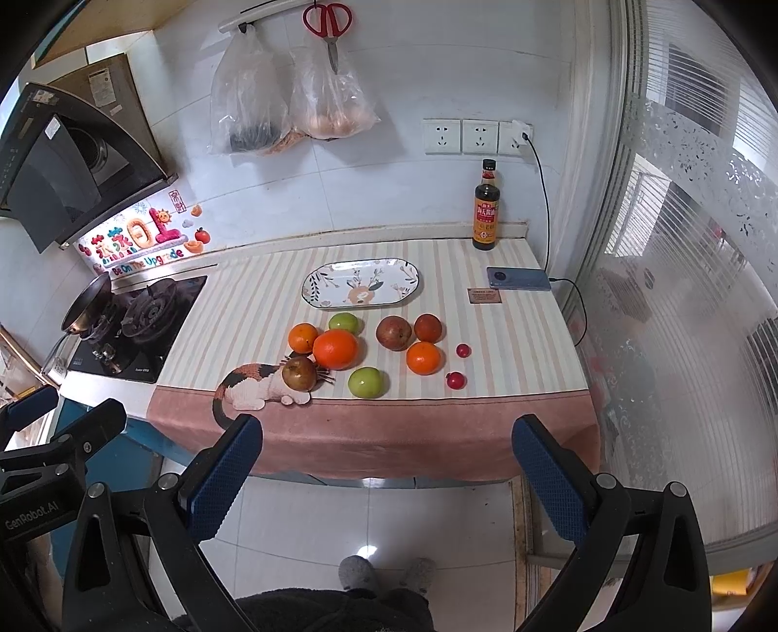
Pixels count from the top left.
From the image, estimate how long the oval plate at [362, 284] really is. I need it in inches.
I make the oval plate at [362, 284] about 11.3 inches.
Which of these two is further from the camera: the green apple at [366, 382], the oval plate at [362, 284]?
The oval plate is the farther one.
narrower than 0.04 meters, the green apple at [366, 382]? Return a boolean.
false
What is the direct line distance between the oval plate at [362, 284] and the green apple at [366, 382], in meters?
That's roughly 0.286 meters.
